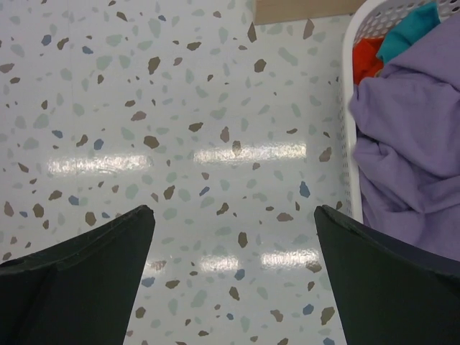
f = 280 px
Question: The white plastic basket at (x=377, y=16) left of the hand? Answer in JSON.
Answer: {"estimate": false}

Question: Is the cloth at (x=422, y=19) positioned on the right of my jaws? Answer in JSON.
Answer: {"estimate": true}

